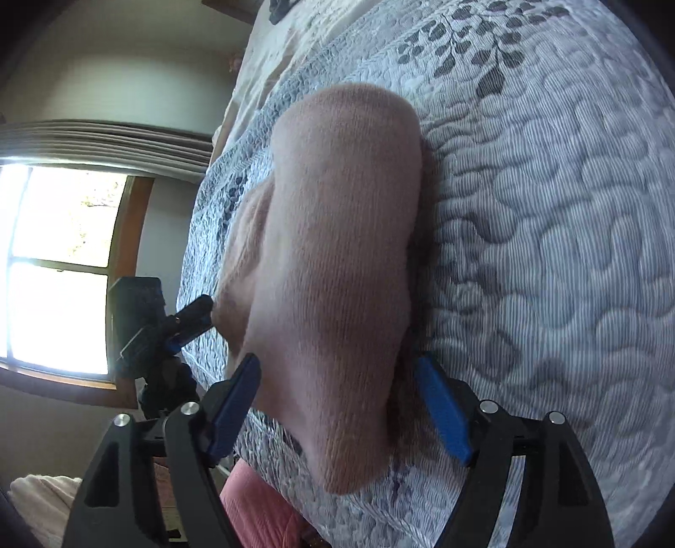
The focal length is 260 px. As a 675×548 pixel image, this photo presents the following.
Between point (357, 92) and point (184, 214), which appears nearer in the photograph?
point (357, 92)

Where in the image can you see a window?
(55, 261)

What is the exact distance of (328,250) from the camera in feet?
0.360

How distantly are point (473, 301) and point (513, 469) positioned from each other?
86 millimetres

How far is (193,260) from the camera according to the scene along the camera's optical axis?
790 millimetres

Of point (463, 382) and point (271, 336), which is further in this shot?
point (271, 336)

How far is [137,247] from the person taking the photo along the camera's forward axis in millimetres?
1172

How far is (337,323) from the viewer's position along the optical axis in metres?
0.109

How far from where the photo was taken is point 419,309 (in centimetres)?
13.4

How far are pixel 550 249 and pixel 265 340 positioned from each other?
0.488 feet

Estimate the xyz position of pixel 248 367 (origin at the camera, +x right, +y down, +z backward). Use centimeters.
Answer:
(-3.8, 3.4, -10.3)

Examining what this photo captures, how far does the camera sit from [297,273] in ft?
0.373

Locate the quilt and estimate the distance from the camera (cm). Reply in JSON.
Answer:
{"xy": [548, 252], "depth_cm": 7.9}

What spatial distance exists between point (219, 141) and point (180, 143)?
71.7 centimetres

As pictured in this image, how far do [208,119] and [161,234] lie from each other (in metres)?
0.788

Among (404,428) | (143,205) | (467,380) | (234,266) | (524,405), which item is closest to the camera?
(524,405)

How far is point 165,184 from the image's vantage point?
122.1 cm

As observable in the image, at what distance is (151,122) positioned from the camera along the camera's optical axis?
3.329 feet

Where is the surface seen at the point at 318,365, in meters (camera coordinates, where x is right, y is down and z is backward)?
(-0.009, 0.036, -0.114)
